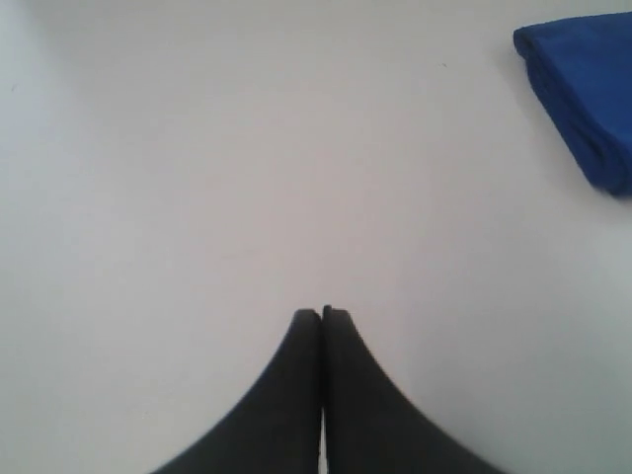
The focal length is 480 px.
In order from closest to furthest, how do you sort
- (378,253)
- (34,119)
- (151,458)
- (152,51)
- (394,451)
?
1. (394,451)
2. (151,458)
3. (378,253)
4. (34,119)
5. (152,51)

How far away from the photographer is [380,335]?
0.775 ft

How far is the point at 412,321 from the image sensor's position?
0.24m

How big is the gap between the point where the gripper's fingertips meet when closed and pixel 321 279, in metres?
0.14

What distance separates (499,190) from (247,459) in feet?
0.86

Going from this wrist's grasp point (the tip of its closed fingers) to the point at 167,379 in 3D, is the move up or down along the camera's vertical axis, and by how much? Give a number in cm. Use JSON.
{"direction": "down", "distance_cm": 4.6}

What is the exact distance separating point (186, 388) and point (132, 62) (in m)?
0.32

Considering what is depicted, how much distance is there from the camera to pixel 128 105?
1.281 ft

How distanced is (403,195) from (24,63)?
379 millimetres

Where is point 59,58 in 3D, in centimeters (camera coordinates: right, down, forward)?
(-23.4, -14.3, 45.1)

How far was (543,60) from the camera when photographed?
35.2 cm

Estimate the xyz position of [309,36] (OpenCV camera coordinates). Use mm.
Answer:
(-4, -160, 437)

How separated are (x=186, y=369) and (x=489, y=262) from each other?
163 mm

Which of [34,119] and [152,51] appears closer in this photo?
[34,119]

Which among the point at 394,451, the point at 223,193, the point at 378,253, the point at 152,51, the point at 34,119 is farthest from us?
the point at 152,51

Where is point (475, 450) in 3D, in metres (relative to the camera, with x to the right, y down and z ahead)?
(0.065, 0.096, 0.200)

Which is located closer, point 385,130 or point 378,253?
point 378,253

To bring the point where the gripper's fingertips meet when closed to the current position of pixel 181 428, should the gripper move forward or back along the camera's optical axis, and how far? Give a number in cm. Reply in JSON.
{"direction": "forward", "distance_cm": 9.6}

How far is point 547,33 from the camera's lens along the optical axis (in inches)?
14.59

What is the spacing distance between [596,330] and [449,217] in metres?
0.09

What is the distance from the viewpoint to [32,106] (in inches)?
15.79

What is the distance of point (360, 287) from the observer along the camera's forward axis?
255 mm

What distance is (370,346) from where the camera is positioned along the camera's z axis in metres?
0.23

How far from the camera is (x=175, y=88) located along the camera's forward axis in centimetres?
40.1

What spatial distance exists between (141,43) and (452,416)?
1.353 feet

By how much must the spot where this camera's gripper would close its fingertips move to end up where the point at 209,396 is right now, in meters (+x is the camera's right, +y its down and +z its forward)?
(-0.050, 0.051, 0.105)
